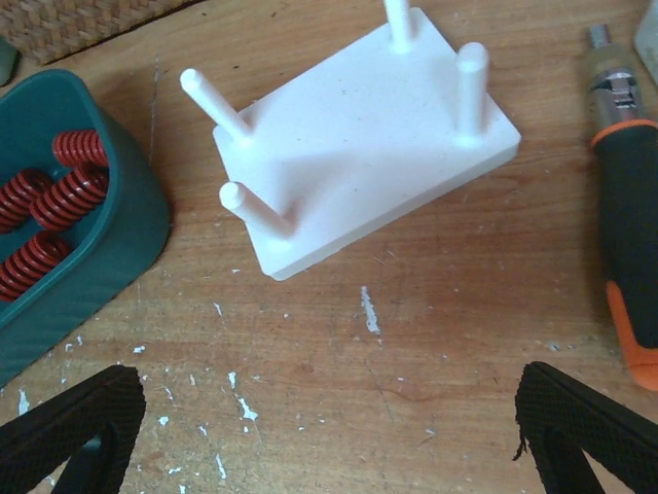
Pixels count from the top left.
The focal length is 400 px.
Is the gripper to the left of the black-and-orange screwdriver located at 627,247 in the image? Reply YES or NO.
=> YES
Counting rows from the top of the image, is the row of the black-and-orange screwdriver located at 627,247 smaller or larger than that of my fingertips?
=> smaller
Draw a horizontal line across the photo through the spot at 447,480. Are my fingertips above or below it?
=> above
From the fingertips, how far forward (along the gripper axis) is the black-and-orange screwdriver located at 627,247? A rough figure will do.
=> roughly 8 centimetres
